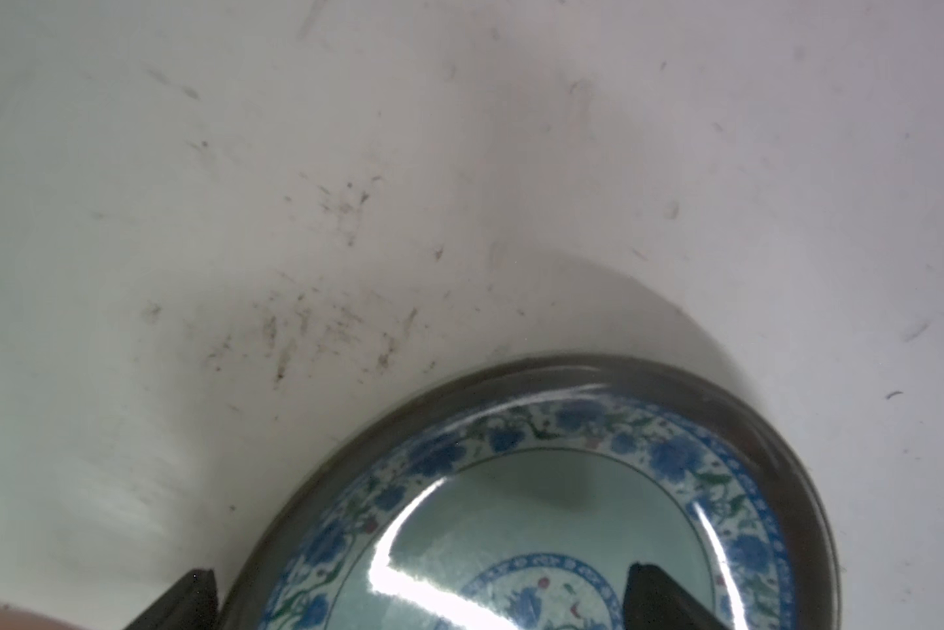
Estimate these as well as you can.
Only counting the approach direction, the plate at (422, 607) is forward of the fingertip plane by 0.007m.
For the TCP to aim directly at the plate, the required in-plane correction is 0.000m right and 0.014m down.
